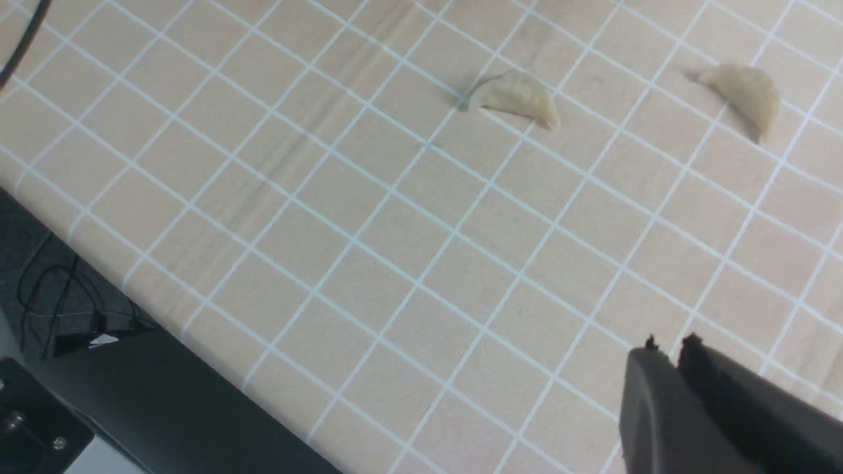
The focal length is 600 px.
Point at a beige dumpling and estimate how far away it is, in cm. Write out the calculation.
Position in the image: (514, 94)
Edges: (478, 87), (554, 104)
Size in pixels = √((554 - 478)² + (104 - 87)²) = 78 px
Actual size ≈ 4.9 cm
Depth = focal length · actual size / size in pixels = 600 · 4.9 / 78 = 37.7 cm
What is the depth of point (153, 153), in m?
0.39
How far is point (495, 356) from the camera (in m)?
0.35
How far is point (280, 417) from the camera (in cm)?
34.7
